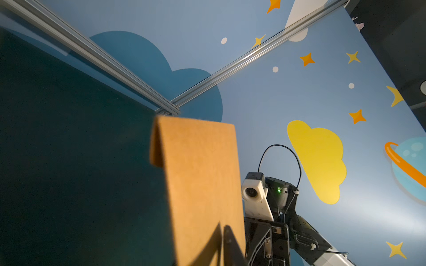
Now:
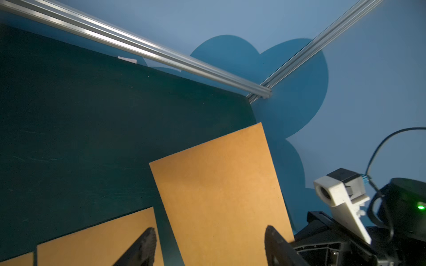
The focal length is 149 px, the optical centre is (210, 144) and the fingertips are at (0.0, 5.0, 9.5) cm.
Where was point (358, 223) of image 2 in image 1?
[269, 210]
